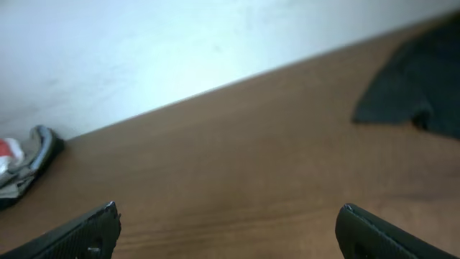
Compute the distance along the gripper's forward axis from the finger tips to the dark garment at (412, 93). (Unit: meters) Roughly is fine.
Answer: 0.25 m
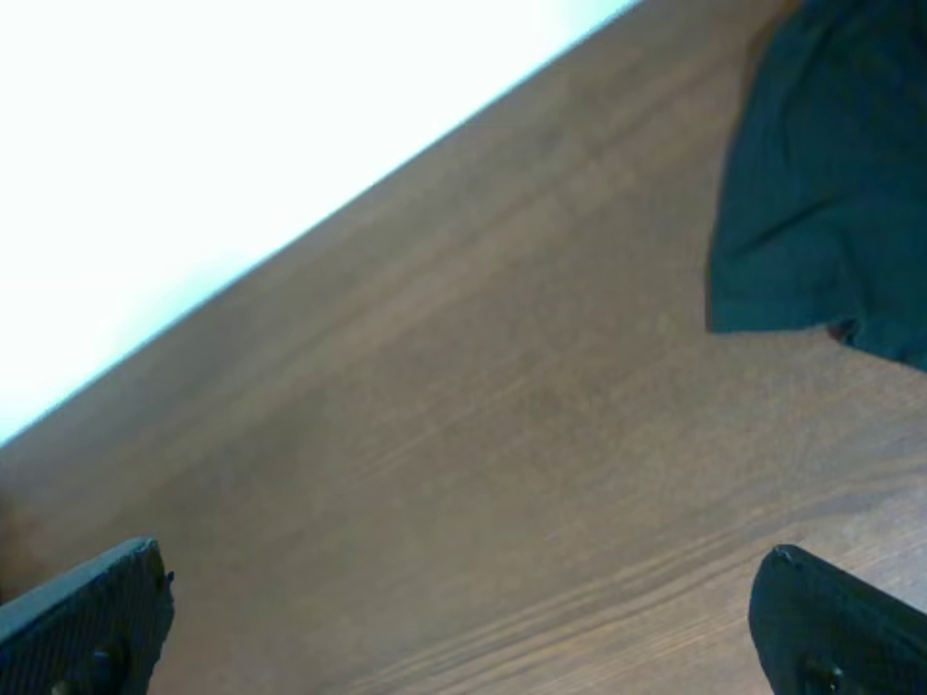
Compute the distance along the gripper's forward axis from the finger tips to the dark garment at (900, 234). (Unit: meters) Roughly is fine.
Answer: 0.32 m
